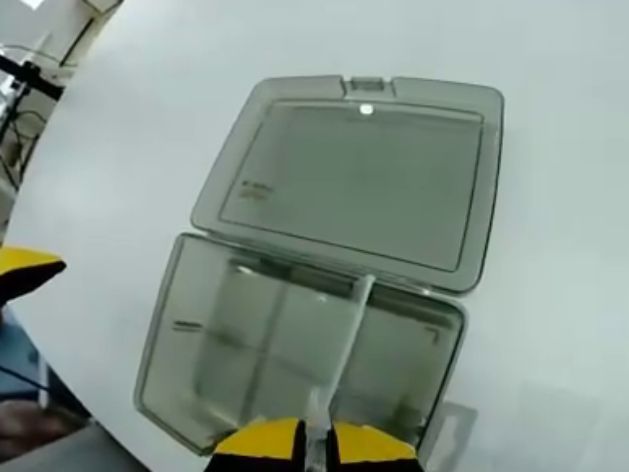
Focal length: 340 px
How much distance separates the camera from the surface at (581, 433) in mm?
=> 114 millimeters
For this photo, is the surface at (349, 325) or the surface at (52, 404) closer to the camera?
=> the surface at (349, 325)
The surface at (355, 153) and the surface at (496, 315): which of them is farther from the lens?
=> the surface at (355, 153)
